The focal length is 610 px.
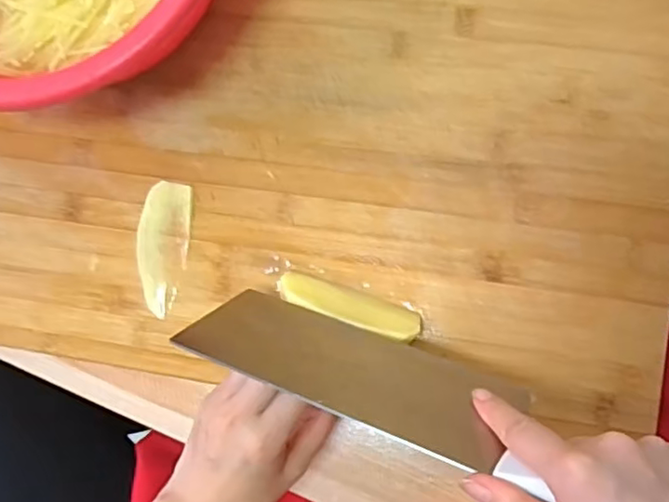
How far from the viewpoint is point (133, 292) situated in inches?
16.75

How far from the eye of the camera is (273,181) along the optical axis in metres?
0.417

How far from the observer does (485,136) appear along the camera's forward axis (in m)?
0.398

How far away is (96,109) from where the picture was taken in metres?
0.445

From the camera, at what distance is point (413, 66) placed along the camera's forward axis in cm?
41.0

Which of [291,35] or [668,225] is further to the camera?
[291,35]

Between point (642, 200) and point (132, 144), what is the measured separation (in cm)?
34.3

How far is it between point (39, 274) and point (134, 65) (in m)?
0.170

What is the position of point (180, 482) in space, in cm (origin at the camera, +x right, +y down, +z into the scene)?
(-8.9, 13.5, 35.4)

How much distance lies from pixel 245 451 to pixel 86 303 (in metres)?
0.176

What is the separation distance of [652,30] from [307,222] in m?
0.258

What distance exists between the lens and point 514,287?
0.387m

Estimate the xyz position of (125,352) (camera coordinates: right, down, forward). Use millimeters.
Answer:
(-142, 70, 420)

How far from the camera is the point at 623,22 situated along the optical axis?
15.40 inches

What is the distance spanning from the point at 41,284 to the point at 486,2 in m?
0.361

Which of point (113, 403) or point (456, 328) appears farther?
point (113, 403)

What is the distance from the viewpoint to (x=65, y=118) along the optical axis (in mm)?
452

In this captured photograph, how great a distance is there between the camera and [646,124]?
1.260 feet

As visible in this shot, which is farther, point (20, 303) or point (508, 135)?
point (20, 303)

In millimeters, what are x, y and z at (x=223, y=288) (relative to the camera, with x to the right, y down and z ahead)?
(-74, 26, 412)

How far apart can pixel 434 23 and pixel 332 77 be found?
7.8 centimetres
